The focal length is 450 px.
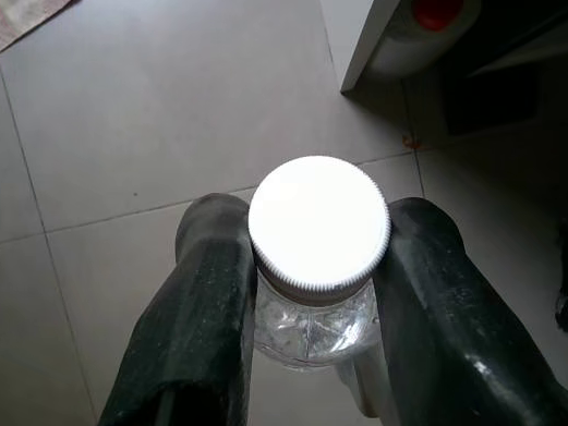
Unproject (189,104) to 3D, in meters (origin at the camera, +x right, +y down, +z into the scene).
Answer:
(-0.140, -0.160, 0.638)

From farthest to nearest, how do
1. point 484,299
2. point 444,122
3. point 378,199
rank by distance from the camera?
1. point 444,122
2. point 378,199
3. point 484,299

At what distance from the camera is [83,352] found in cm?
73.8

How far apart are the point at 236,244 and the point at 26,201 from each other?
2.427ft

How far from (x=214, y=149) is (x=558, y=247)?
0.51m

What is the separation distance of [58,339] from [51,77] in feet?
1.40

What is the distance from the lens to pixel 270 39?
611 mm

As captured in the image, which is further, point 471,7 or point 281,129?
point 281,129

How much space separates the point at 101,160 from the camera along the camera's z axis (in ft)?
2.20

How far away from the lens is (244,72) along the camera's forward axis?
2.040 ft

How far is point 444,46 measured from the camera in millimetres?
419

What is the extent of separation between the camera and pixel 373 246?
81 mm

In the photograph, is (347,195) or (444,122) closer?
(347,195)

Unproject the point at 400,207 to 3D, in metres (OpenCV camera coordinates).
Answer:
(0.024, -0.001, 0.090)

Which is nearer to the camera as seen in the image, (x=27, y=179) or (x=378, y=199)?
(x=378, y=199)

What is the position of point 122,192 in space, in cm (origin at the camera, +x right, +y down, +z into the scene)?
(-24.9, -3.2, 67.3)

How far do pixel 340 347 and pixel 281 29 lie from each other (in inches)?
22.46

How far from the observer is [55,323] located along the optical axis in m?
0.74

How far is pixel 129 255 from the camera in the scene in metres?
0.69

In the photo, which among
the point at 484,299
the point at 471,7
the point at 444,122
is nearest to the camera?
the point at 484,299

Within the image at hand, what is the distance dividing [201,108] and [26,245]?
37.3 cm

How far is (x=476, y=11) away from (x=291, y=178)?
37.8 centimetres

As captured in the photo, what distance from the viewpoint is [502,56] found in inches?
16.30
